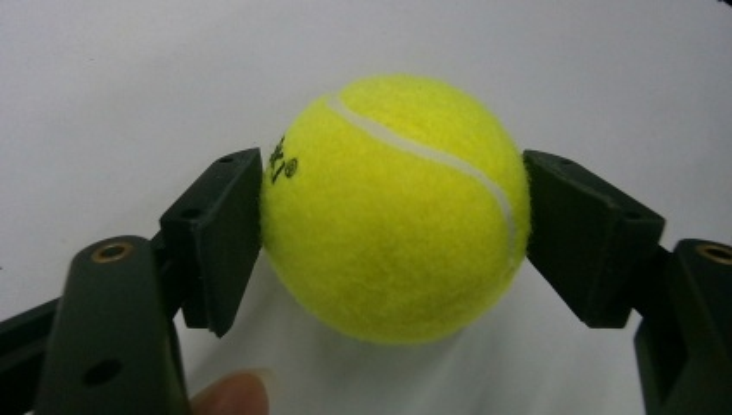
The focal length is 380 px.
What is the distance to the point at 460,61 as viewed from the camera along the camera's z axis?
170mm

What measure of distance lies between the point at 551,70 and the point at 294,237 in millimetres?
162

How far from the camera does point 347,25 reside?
165 mm

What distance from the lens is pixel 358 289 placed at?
0.077 meters

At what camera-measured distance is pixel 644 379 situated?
7.0cm

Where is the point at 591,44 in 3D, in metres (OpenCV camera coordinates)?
(0.118, -0.086, 0.194)

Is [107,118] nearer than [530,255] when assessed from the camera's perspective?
No

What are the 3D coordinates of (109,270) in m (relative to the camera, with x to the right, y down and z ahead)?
(-0.046, 0.011, 0.067)

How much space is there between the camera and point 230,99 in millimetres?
139

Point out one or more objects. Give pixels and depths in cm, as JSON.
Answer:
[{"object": "ball", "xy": [392, 208], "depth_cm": 7.2}]

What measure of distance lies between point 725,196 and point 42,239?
26.7 cm

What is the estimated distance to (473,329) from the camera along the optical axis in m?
0.123

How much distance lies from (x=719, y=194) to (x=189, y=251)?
0.720 ft

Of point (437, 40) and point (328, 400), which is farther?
point (437, 40)

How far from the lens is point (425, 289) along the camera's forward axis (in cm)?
7.6

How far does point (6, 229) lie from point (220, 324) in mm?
82

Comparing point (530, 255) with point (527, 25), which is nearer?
point (530, 255)

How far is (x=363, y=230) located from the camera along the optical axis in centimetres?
7.3
